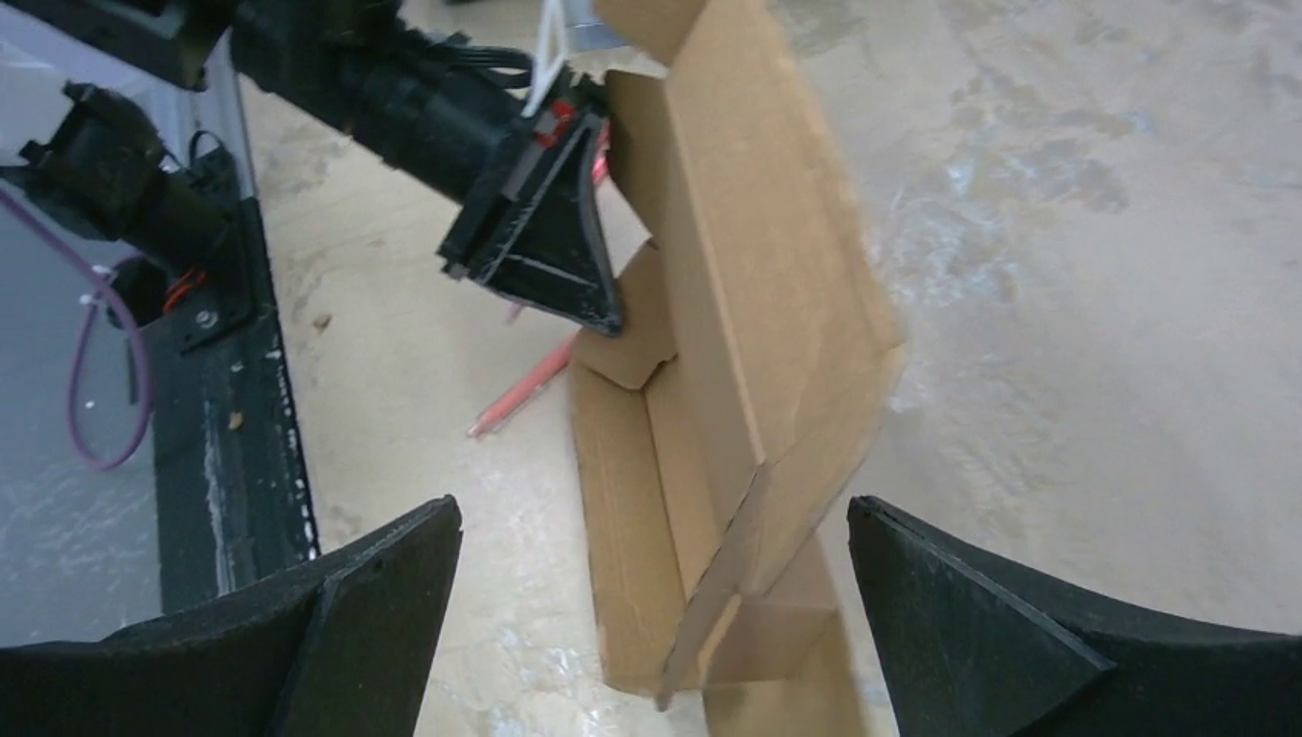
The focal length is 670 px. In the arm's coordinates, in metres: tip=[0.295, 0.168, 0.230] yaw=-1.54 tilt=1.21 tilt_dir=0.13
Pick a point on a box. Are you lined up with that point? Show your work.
Box: at (730, 398)
Spot straight below the gripper: (764, 635)
Gap right in the picture: about 0.016 m, ignoring height (the point only appears left of the landing spot because of the viewpoint)
Gap up in the picture: about 0.040 m
Picture right, in the arm's axes = (cos(yaw), sin(yaw)) = (cos(-1.54), sin(-1.54)) = (0.031, -1.000)
Picture up, in the arm's axes = (-sin(yaw), cos(yaw)) = (1.000, 0.031)
Move = gap right * picture right + gap up * picture up = 0.016 * (0.031, -1.000) + 0.040 * (1.000, 0.031) = (0.040, -0.015) m
Target = tip + move = (0.295, 0.168) + (0.040, -0.015) = (0.335, 0.153) m
Length of the move = sqrt(0.040^2 + (-0.015)^2) = 0.043 m
Lined up (within 0.02 m)? 0.043 >= 0.02, so no
